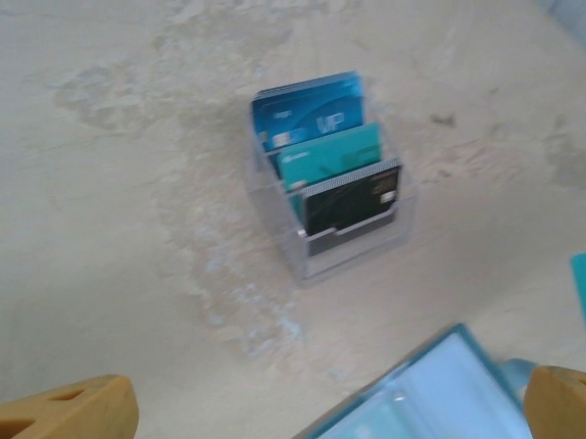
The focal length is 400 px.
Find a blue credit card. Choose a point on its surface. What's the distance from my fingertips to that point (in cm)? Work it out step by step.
Where the fingertips would meet: pixel (326, 387), depth ≈ 9.4 cm
Blue credit card: pixel (298, 112), depth ≈ 28.7 cm
Ahead = object depth − fingertip depth = 28.7 − 9.4 = 19.3 cm
Right of the fingertips ≈ -1.8 cm
Down from the fingertips ≈ -12.8 cm
Straight-line distance = √(ahead² + right² + down²) = √(19.3² + (-1.8)² + (-12.8)²) = 23.2 cm
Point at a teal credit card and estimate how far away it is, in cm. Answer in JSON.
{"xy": [309, 162], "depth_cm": 28.7}
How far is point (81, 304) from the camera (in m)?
0.256
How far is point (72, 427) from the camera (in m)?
0.073
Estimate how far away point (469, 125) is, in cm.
43.0
